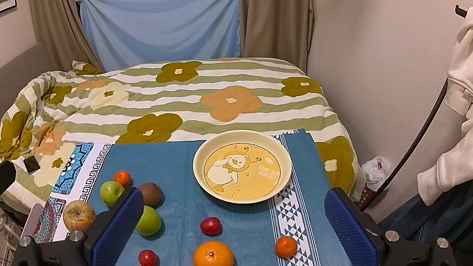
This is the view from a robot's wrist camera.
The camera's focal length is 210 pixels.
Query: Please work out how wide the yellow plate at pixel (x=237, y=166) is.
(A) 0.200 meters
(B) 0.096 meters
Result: A
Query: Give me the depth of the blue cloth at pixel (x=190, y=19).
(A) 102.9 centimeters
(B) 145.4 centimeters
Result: B
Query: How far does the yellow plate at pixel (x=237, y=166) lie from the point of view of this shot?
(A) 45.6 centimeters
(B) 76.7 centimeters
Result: A
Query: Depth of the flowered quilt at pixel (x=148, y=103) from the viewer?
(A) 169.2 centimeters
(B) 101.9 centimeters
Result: B
